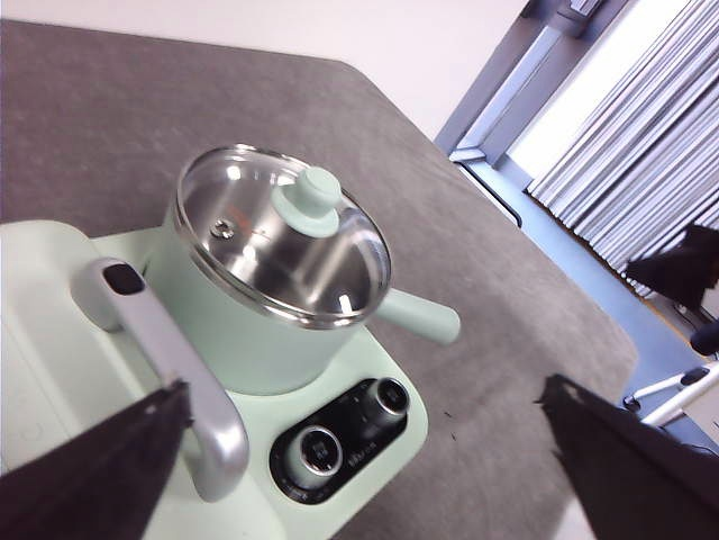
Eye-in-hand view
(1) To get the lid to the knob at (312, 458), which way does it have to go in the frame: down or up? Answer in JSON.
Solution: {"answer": "down"}
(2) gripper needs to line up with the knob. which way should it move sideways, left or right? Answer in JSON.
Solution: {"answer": "left"}
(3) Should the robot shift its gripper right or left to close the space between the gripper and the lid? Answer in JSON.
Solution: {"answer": "left"}
